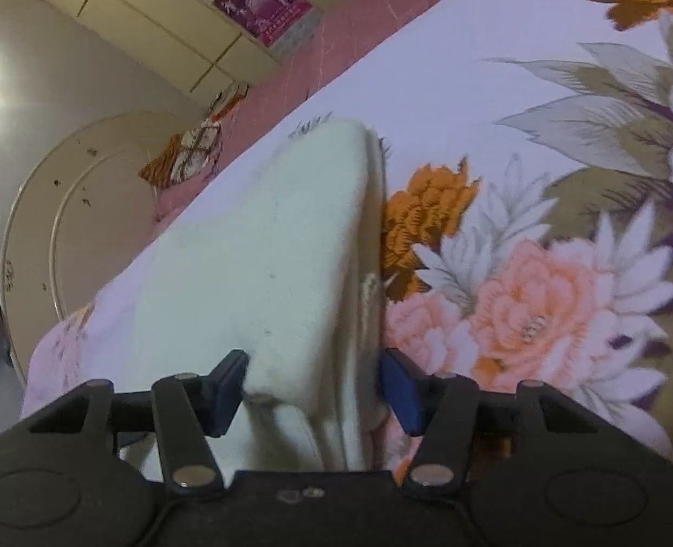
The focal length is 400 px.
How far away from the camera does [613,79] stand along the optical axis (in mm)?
123

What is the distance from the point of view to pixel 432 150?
18.7 cm

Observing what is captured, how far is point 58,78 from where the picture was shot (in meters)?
1.564

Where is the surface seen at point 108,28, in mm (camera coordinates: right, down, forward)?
(-1401, -1528, 1869)

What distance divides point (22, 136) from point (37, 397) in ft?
4.588

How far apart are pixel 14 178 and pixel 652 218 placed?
1.870m

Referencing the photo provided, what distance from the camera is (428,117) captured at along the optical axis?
20.2 centimetres

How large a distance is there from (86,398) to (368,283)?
11.3cm

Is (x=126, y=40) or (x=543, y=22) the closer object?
(x=543, y=22)

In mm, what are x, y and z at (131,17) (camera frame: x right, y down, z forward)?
(-1220, -1554, 1843)

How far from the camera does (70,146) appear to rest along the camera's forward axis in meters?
1.464

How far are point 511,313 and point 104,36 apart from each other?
277.7 centimetres

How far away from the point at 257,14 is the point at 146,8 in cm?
68.9

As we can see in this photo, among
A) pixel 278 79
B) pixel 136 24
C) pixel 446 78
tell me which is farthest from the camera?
pixel 136 24

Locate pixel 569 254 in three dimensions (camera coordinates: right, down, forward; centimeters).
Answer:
(7.6, -0.6, 11.6)

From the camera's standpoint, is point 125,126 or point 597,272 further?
point 125,126

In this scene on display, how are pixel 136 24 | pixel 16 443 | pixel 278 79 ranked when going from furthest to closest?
1. pixel 136 24
2. pixel 278 79
3. pixel 16 443

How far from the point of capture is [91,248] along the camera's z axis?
4.547 feet

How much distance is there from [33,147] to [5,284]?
2.306 feet

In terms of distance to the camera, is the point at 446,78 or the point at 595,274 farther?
the point at 446,78

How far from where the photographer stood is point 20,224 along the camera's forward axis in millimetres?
1170

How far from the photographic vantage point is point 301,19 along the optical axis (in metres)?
1.989

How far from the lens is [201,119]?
2.291 meters
